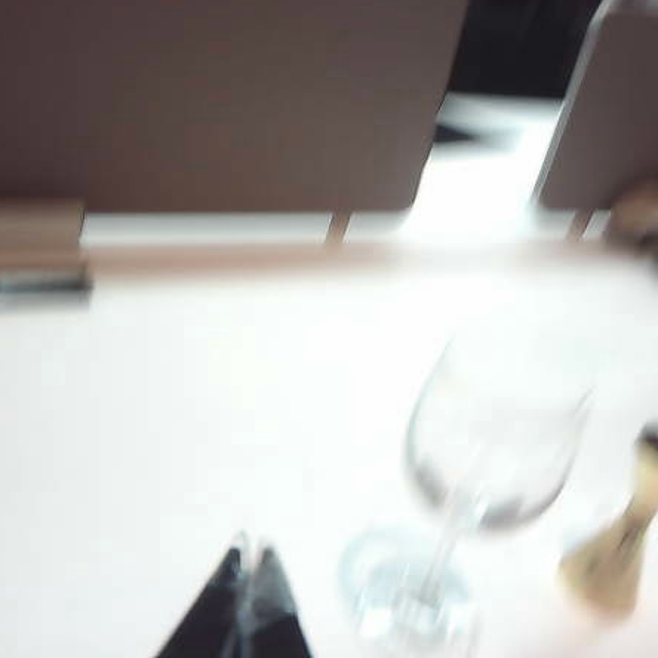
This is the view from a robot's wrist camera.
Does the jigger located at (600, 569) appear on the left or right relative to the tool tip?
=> Right, judging by the image.
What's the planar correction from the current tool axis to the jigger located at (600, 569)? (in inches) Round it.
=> You'd move 7 inches right and 11 inches down.
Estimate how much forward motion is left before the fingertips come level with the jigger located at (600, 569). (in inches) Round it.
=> About 9 inches, forward only.
